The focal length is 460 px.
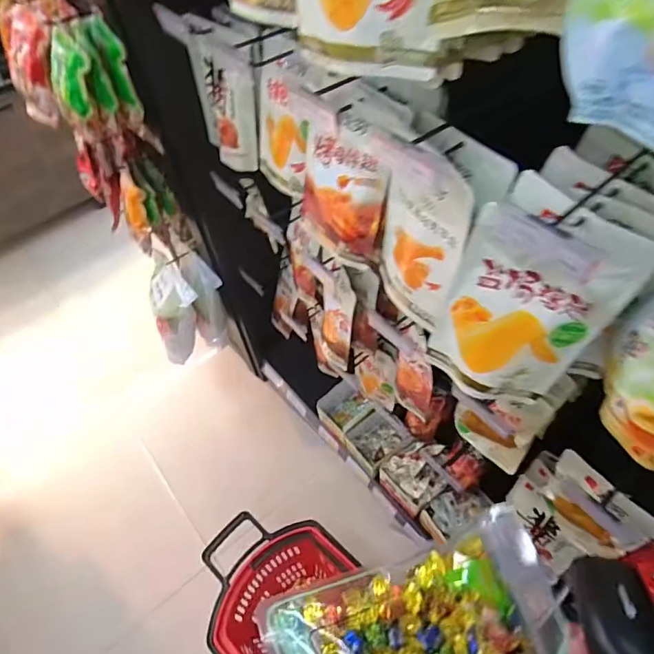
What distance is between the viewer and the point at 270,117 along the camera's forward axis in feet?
2.887

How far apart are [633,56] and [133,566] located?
6.120 feet

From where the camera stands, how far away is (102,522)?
166.7 cm

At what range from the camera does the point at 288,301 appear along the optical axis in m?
1.451

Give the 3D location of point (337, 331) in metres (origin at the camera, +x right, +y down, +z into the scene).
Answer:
(0.023, 0.010, 0.982)

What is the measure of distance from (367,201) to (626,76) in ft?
1.318

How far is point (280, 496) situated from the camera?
5.528ft

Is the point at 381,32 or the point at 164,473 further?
the point at 164,473

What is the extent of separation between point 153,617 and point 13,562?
1.693 ft

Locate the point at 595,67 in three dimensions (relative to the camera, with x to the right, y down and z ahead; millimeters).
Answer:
(191, -185, 325)

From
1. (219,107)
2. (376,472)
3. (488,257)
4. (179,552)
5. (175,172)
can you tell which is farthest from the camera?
(179,552)

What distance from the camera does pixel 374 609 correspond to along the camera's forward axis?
0.415 m

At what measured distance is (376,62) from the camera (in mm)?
467

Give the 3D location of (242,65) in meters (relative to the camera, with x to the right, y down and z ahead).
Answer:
(-0.157, -0.489, 0.851)

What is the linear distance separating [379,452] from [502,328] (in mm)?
1016

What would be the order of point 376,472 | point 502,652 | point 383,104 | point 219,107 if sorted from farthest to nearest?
point 376,472
point 219,107
point 383,104
point 502,652

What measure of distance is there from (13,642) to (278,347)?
1.220 m

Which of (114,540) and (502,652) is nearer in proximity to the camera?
(502,652)

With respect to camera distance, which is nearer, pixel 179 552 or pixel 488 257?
pixel 488 257

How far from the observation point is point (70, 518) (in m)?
1.663

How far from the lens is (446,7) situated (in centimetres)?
38.7

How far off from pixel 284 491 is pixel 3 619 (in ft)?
3.119

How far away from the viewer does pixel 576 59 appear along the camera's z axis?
33.9cm
